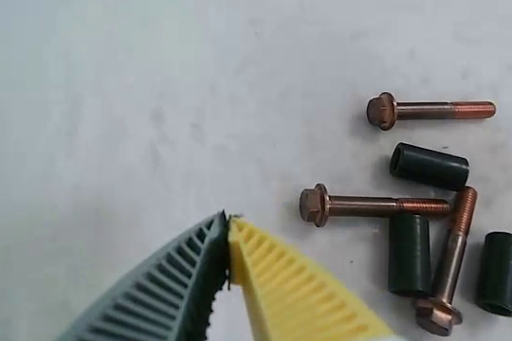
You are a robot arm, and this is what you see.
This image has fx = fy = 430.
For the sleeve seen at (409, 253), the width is 2 centimeters.
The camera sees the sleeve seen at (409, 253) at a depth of 20 centimeters.
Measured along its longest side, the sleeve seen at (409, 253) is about 4 centimeters.
